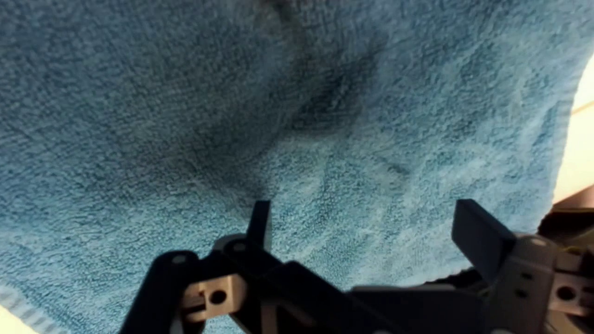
what depth is point (55, 253) at
Use meters. Use a full sentence.
The z-distance from the camera to point (55, 253) is 0.160 meters.
How far is point (522, 190) from me, looking through this camera (meters)? Use a full sentence.
In camera coordinates, point (522, 190) has a depth of 0.225 meters.
depth of point (571, 199)
Use meters. Use a full sentence.
By my estimate, point (571, 199) is 0.261 meters from the camera.
Estimate the camera's range to point (196, 132). Use meters. Use a full sentence.
The camera is separated from point (196, 132) by 0.142 meters.
What distance separates point (306, 79) from point (522, 190) (meters)? Use a full sentence.
The straight-line distance between point (306, 79) and point (522, 190) is 0.175 meters.
